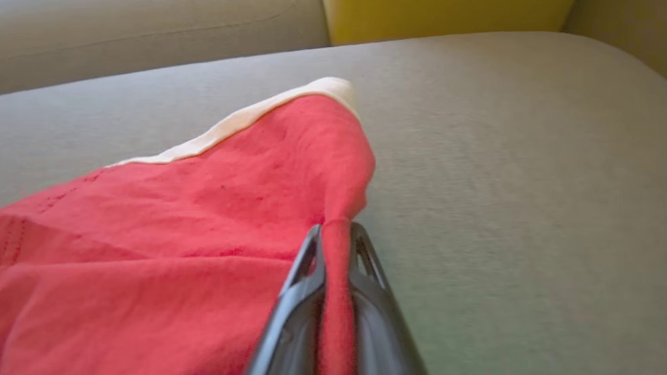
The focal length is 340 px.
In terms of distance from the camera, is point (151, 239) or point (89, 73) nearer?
point (151, 239)

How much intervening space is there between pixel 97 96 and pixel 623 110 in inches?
18.11

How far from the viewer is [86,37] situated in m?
0.46

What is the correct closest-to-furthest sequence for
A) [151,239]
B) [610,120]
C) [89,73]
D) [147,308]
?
[147,308] < [151,239] < [610,120] < [89,73]

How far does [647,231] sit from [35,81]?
690 mm

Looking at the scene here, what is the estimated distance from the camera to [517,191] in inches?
8.64

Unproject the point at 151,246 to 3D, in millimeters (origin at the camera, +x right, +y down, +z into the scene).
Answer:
(-79, 26, 146)

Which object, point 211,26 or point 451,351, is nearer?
point 451,351

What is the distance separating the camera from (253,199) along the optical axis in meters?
0.16

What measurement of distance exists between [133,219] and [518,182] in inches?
8.92

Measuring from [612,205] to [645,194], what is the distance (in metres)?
0.03

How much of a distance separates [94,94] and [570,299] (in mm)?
399

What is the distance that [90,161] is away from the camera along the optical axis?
0.24m

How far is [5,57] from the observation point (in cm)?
45.4

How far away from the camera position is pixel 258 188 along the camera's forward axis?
0.16 metres

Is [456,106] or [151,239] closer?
[151,239]

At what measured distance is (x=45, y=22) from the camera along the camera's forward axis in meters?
0.47

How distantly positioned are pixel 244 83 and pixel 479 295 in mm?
250

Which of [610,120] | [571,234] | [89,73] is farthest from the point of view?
[89,73]

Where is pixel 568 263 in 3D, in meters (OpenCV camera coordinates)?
(0.131, 0.043, 0.189)

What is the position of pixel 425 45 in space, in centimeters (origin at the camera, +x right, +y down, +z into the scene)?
(9.4, -14.4, 34.0)

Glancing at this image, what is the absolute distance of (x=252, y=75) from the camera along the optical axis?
1.027 feet

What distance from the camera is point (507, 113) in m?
0.27
